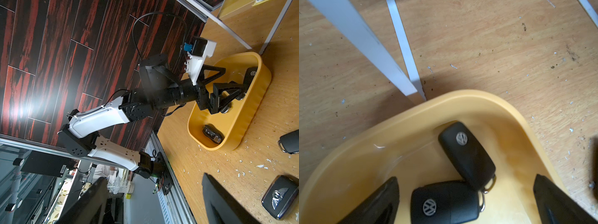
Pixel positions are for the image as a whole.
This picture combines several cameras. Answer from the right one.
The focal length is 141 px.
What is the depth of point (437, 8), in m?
0.208
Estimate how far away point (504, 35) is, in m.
0.201
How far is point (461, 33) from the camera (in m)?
0.199
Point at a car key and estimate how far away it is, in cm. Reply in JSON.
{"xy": [443, 204], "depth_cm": 12.6}
